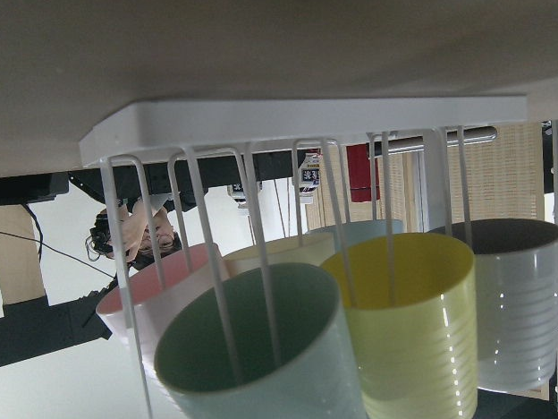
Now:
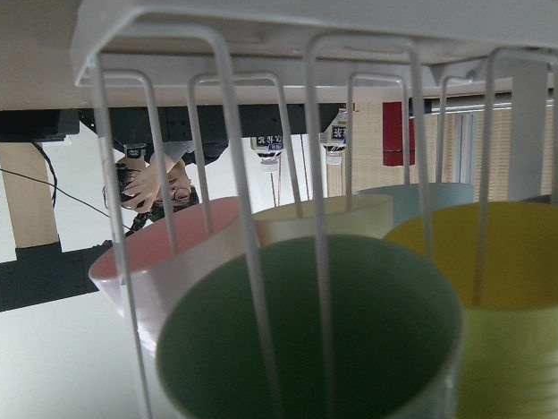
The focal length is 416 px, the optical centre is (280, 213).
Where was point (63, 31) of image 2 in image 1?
[78, 135]
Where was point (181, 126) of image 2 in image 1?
[163, 180]
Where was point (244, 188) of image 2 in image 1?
[209, 237]
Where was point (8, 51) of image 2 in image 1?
[32, 146]
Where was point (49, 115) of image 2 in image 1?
[42, 179]
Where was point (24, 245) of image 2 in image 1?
[11, 301]
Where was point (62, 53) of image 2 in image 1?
[71, 143]
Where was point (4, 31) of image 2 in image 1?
[36, 138]
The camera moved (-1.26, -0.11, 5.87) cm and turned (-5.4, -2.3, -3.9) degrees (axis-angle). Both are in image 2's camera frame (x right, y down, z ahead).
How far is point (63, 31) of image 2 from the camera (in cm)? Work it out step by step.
Match in image 1: (78, 135)
Lens distortion: small
With the camera's turn undone = (78, 135) rotated by (5.4, 2.3, 3.9) degrees = (101, 82)
Parallax in y = 82 - 31 = 51 px
Pixels from centre = 82 - 213 = -131 px
Depth = (focal length · move down - pixels from centre · move ahead) / parallax = (416 · (-0.11) - (-131) · 5.87) / 51 = (-45.76 - (-768.97)) / 51 = 723.21 / 51 = 14.2 cm
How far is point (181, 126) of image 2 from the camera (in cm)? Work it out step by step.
Match in image 1: (163, 180)
Lens distortion: small
With the camera's turn undone = (163, 180) rotated by (5.4, 2.3, 3.9) degrees = (183, 133)
Parallax in y = 133 - 126 = 7 px, too small to triangulate
Depth ≈ 56.7 cm
